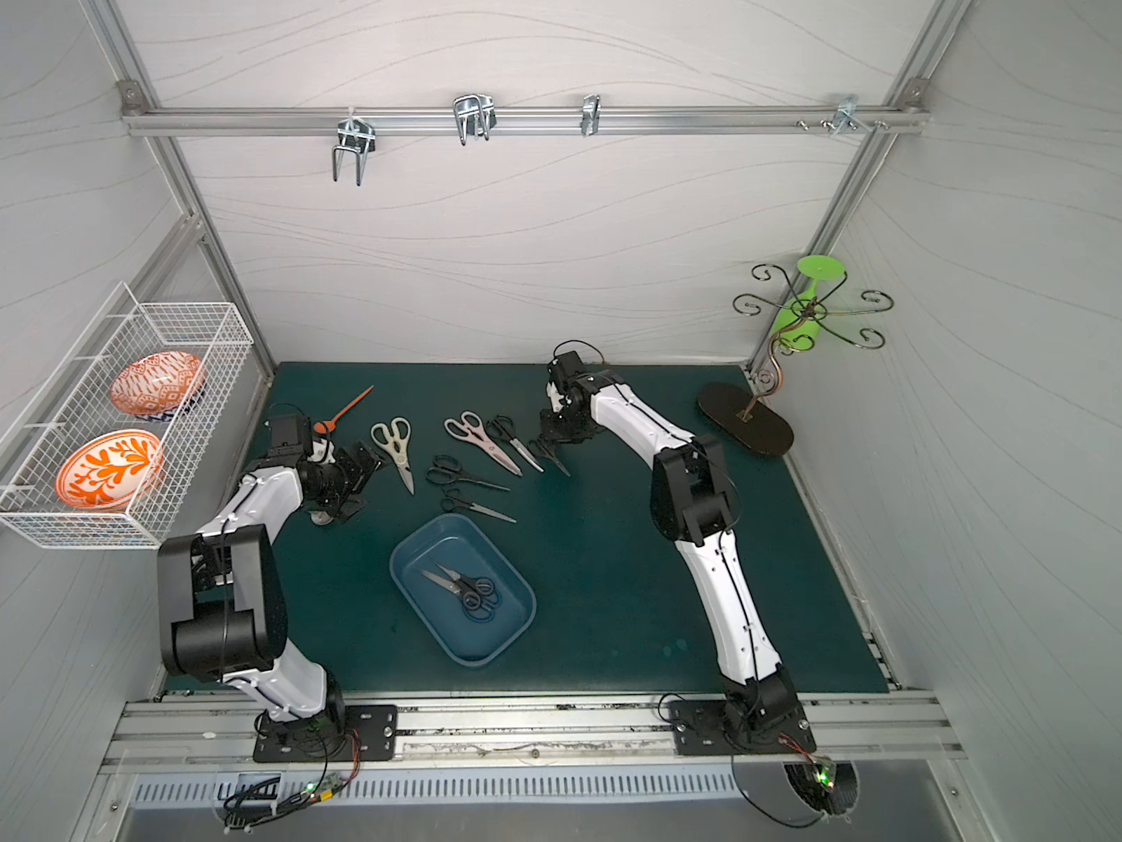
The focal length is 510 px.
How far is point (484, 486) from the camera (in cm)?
102.3
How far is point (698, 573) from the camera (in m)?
0.690
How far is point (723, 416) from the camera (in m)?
1.118
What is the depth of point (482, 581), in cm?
89.0
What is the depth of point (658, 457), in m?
0.662
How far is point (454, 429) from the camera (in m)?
1.115
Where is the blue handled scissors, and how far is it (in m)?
(488, 607), 0.861 m
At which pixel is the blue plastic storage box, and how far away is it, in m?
(453, 542), 0.942 m
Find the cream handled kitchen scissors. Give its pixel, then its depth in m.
(395, 436), 1.094 m
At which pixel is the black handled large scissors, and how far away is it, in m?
(470, 591), 0.873 m
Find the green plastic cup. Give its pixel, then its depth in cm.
(798, 323), 89.8 cm
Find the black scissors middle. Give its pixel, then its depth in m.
(445, 471), 1.046 m
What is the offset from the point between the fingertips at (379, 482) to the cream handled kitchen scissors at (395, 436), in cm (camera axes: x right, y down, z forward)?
-0.4, -7.5, 16.5
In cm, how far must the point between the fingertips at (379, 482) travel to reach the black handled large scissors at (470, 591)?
25.0
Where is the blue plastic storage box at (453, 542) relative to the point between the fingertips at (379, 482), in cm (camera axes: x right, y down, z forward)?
13.2, 11.1, 1.4
